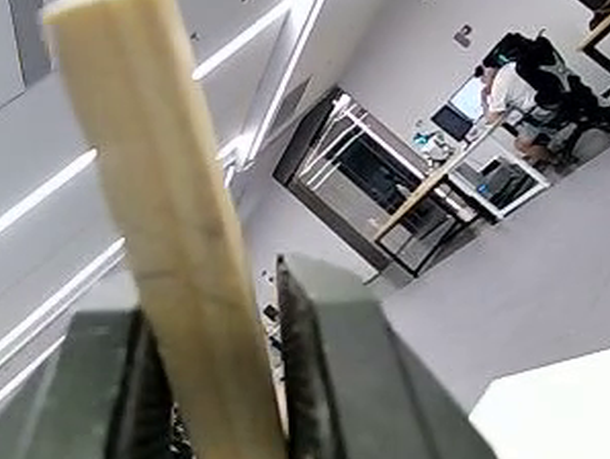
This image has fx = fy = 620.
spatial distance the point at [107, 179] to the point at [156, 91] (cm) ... 1.2
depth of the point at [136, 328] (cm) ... 8.1
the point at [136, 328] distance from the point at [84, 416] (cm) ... 1.7
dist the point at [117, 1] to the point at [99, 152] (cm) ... 1.7
